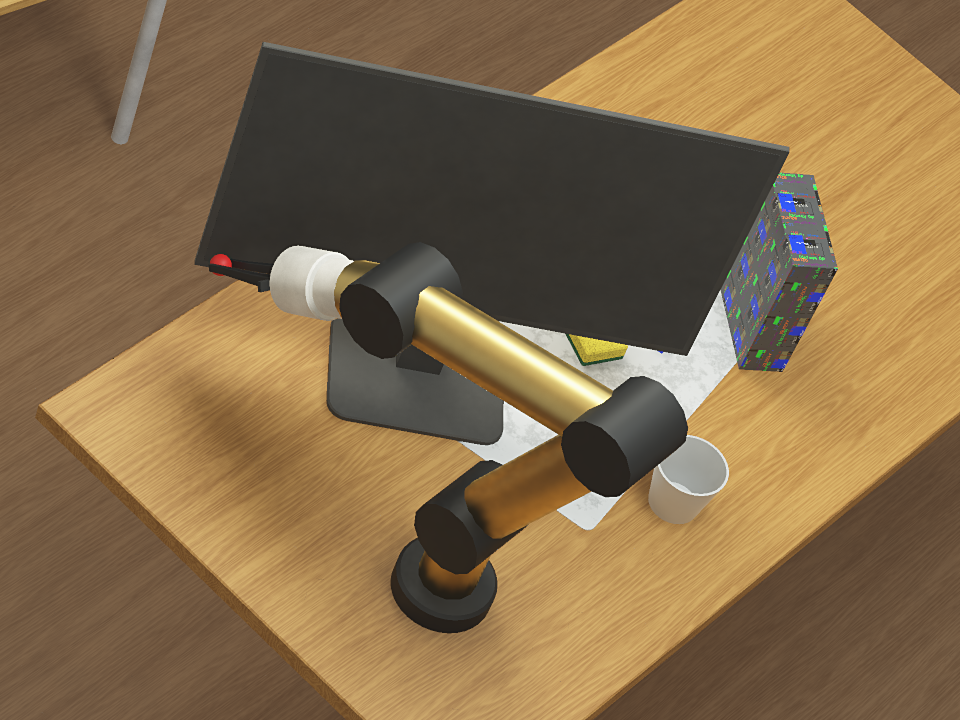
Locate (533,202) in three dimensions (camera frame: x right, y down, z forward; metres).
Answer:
(0.061, -0.181, 3.824)

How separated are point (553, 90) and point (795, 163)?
0.343 meters

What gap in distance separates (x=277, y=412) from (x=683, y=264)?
20.43 inches

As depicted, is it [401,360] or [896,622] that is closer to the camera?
[401,360]

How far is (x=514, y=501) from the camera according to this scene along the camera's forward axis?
11.996 feet

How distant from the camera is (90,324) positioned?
16.797 feet

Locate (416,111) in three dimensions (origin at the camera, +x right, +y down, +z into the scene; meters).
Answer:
(-0.071, -0.276, 3.711)

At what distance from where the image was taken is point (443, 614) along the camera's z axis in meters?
3.828

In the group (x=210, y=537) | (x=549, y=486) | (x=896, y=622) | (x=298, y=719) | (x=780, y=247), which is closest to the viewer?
(x=549, y=486)

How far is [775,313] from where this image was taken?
415.0 cm

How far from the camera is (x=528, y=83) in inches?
224.55

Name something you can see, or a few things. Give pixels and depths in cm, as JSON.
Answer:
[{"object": "cup", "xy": [687, 481], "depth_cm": 407.9}, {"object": "monitor", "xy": [490, 204], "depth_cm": 382.7}]

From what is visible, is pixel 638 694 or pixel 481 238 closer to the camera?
pixel 481 238

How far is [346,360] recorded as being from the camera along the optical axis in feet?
13.310

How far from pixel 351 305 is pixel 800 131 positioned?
1.102m

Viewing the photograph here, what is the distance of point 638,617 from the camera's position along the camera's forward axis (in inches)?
155.32

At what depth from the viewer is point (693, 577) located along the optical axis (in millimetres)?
4005

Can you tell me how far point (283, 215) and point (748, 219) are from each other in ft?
1.758
